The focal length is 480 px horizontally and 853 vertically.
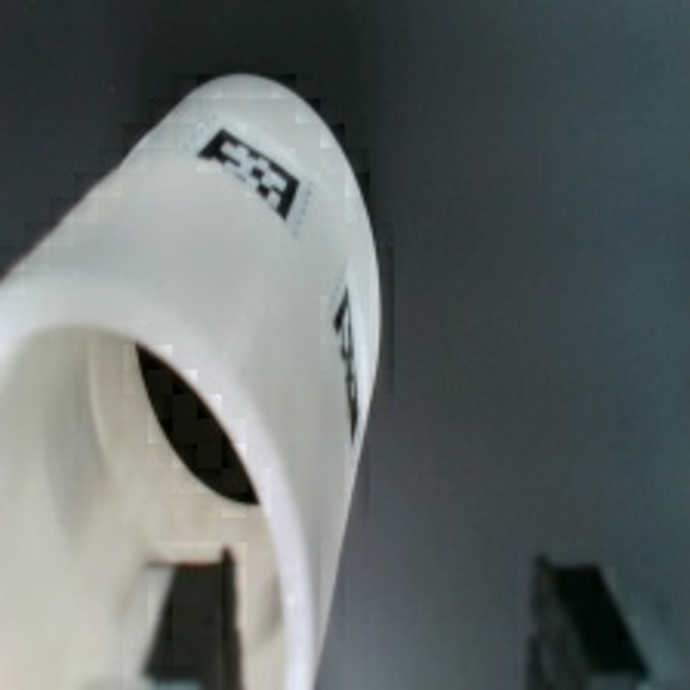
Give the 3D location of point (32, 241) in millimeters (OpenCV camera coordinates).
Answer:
(-106, -18, 163)

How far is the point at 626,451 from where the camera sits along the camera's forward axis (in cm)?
17.2

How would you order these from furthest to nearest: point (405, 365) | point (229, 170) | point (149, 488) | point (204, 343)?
point (405, 365) → point (149, 488) → point (229, 170) → point (204, 343)

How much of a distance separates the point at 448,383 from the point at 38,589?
0.398ft

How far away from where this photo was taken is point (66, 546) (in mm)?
109

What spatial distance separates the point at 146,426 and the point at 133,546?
0.117 ft

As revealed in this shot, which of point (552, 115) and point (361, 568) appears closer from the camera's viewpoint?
point (552, 115)

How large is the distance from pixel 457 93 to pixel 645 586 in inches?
4.87

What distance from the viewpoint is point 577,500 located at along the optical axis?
175mm

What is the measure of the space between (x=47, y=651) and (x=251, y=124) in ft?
0.256

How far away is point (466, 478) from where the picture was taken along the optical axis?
0.571 feet

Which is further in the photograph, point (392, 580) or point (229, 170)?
point (392, 580)

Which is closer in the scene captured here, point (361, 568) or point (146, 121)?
point (146, 121)

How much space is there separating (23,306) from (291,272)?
0.043 metres

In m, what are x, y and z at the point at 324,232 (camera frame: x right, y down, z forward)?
(-0.006, -0.014, 0.115)

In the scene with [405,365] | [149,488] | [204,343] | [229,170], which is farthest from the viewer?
[405,365]

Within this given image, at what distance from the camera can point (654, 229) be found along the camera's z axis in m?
0.160

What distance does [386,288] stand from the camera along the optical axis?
16.4 cm

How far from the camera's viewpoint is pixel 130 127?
15.7 centimetres

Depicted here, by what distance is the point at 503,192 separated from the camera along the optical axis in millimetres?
158

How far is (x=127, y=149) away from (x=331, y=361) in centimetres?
9.8

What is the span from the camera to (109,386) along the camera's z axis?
0.465 ft

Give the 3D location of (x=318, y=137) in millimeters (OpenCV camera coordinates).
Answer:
(-9, -34, 144)
